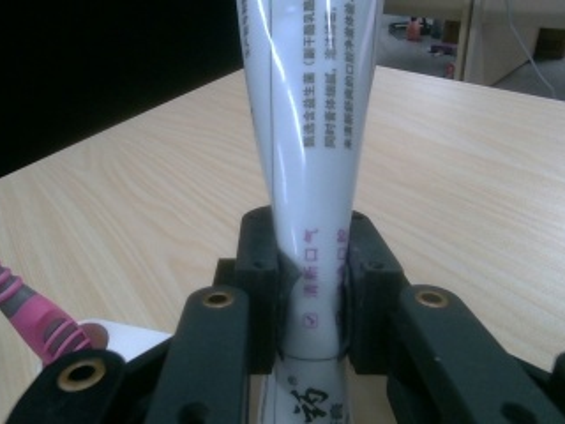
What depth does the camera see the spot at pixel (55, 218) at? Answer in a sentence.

The range from the camera to the spot at pixel (55, 218) is 34.2 centimetres.

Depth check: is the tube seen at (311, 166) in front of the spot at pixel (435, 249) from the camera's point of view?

Yep

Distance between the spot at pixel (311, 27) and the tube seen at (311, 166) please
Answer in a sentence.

Measured point to point, the spot at pixel (311, 27) and the tube seen at (311, 166) are 2.7 centimetres apart.

